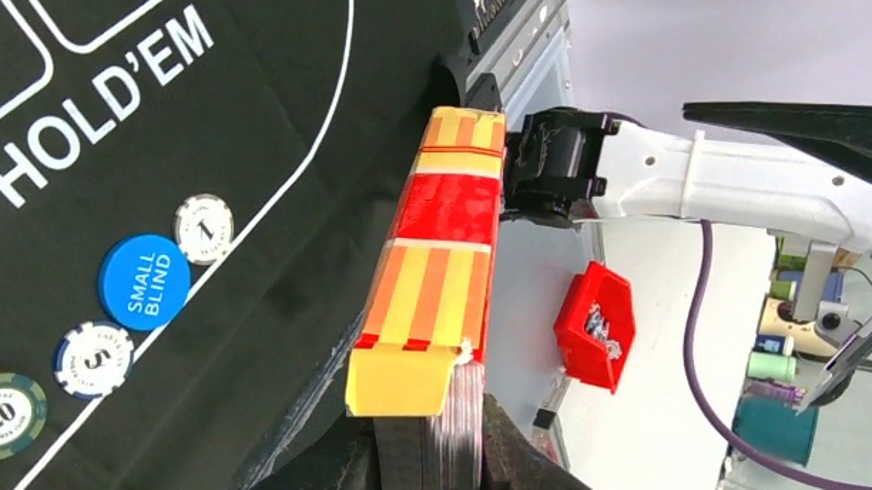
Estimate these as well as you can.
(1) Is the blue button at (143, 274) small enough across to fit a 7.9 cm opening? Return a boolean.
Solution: True
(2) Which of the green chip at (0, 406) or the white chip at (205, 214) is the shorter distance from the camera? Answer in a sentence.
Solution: In this photo, of the green chip at (0, 406) and the white chip at (205, 214), the one closer to the camera is the green chip.
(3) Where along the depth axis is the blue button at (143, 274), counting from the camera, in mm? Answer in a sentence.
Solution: In camera coordinates, the blue button at (143, 274) has a depth of 316 mm.
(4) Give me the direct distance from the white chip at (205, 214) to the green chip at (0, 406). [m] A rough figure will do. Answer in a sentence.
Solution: The distance separating the white chip at (205, 214) and the green chip at (0, 406) is roughly 0.14 m.
